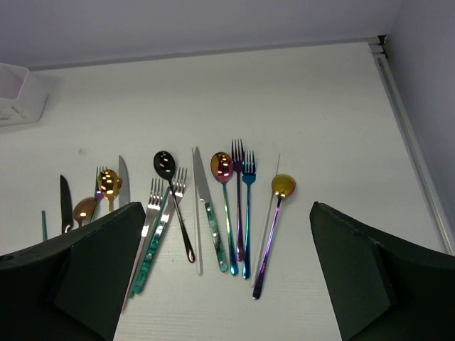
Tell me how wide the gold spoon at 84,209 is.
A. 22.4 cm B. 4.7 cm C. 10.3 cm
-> B.
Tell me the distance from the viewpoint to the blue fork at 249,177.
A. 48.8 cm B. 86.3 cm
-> A.
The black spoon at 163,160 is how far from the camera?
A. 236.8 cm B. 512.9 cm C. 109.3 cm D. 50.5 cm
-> D.
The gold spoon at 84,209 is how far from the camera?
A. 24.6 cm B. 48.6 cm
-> B.
